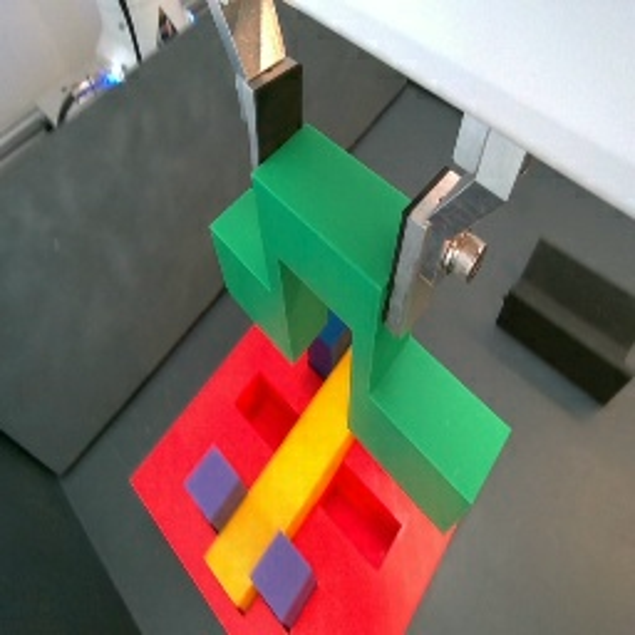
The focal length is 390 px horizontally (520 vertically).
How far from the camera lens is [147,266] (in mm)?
433

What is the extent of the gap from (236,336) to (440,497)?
316 millimetres

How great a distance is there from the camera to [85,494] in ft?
1.291

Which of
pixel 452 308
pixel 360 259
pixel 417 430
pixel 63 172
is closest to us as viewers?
pixel 360 259

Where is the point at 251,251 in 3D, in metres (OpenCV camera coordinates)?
(-0.034, -0.030, 0.226)

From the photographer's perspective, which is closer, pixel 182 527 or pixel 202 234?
pixel 182 527

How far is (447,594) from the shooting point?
1.088 feet

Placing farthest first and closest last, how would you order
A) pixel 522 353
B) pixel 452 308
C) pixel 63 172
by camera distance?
1. pixel 452 308
2. pixel 522 353
3. pixel 63 172

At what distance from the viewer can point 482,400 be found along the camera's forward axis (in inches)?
15.80

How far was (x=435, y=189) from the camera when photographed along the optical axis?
0.117 m

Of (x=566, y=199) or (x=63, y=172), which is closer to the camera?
(x=63, y=172)

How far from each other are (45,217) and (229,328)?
20.4 centimetres

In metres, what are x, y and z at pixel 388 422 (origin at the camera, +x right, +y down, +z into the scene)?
(0.037, 0.036, 0.183)

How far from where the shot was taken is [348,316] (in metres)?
0.158

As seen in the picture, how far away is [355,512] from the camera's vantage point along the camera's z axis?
36.0cm

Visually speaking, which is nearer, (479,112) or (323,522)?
(479,112)

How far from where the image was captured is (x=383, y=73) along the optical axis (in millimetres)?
598

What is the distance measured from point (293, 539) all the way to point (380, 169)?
398 mm

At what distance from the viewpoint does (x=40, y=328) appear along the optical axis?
38.4 centimetres

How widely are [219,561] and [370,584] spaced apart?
0.114 m

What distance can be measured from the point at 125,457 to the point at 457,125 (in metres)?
0.560

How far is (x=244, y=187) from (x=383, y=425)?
1.185 feet

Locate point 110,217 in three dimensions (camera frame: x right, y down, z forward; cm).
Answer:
(-21.3, -8.3, 41.2)
